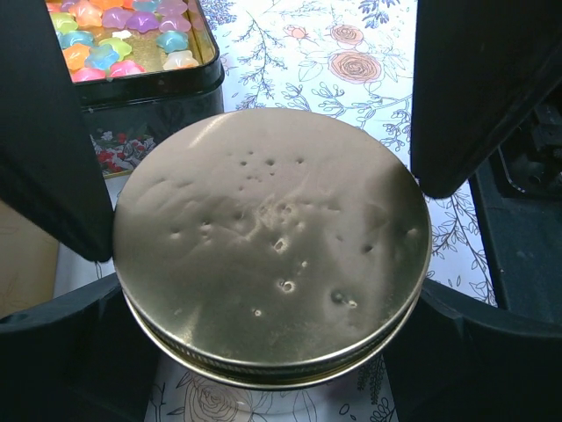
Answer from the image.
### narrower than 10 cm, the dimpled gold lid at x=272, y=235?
yes

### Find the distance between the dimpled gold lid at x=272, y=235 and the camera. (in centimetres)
8.4

